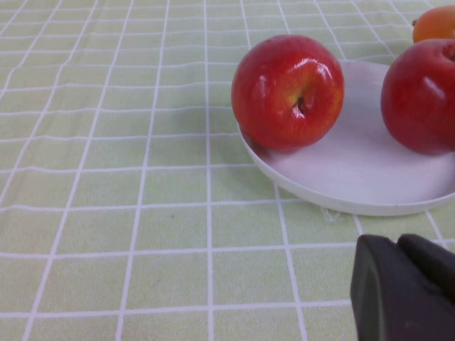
the apple width: 0.078 m
direct distance the white plate at (355,171)–the apple at (288,91): 0.081 m
